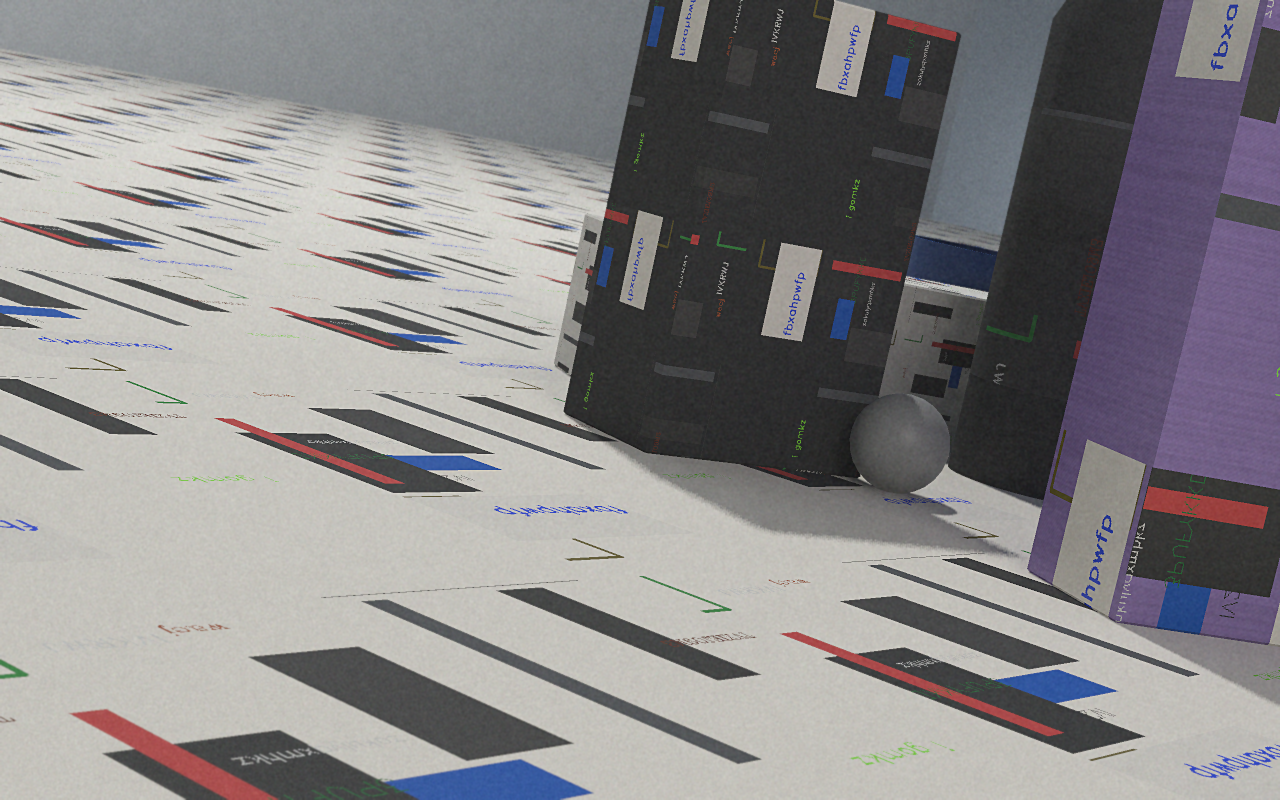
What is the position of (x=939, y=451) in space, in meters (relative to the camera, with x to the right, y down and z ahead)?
(0.107, 0.018, 0.766)

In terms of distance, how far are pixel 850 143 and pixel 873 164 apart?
0.043 feet

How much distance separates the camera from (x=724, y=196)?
29.22 inches

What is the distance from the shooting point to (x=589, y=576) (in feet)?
1.755

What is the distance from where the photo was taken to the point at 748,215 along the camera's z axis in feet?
2.456

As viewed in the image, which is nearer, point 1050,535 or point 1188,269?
point 1188,269

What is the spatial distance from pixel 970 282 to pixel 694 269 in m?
0.289

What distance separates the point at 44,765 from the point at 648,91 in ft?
1.607

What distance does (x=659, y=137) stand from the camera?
76.5 cm

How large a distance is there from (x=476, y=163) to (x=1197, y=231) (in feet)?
8.117

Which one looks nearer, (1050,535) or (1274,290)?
(1274,290)

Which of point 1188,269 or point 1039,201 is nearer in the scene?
point 1188,269

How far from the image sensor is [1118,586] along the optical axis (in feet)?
2.044

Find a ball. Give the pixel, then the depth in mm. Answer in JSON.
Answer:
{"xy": [899, 443], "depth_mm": 761}

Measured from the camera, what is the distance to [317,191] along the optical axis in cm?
174.0

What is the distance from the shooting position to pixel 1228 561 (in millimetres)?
628

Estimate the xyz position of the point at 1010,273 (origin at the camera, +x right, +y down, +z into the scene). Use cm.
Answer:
(14.7, -5.0, 85.5)

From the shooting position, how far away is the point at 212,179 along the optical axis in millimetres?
1622
